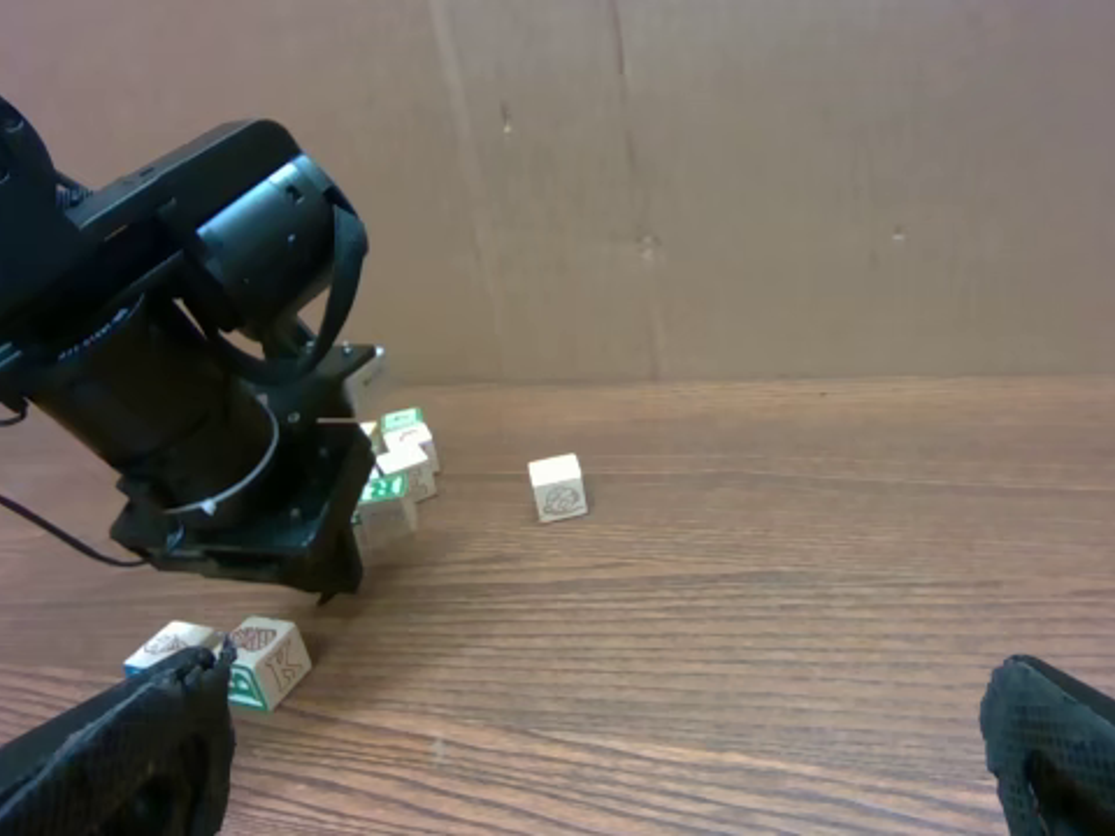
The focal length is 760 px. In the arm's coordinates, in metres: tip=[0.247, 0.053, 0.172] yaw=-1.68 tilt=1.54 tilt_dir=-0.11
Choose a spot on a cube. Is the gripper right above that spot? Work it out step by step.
Cube: pixel (556, 484)
Going straight down, the gripper lands: below the image
Offset right in the image: about -0.064 m
Offset up in the image: about 0.325 m
Image right, in the arm's axes = (cos(yaw), sin(yaw)) = (cos(-1.68), sin(-1.68)) = (-0.109, -0.994)
Image up, in the arm's axes = (-sin(yaw), cos(yaw)) = (0.994, -0.109)
Move = offset right * image right + offset up * image up = -0.064 * (-0.109, -0.994) + 0.325 * (0.994, -0.109) = (0.330, 0.028) m
New position = tip + move = (0.247, 0.053) + (0.330, 0.028) = (0.577, 0.081) m
Distance to move = sqrt(0.330^2 + 0.028^2) = 0.331 m
Lined up (within 0.02 m)? 0.331 >= 0.02, so no
